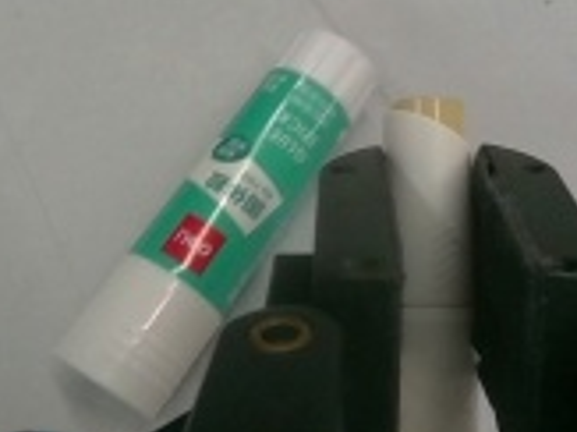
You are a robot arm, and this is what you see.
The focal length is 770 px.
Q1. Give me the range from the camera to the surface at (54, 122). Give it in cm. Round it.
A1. 21 centimeters or so.

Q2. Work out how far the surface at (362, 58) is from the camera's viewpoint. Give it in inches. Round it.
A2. 7 inches from the camera.

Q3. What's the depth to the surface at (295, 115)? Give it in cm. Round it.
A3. It's roughly 18 centimeters from the lens.

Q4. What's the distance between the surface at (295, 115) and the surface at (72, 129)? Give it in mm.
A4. The distance is about 66 millimeters.

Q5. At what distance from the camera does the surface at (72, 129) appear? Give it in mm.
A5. The depth is 209 millimeters.

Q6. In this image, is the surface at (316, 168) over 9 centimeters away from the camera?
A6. yes

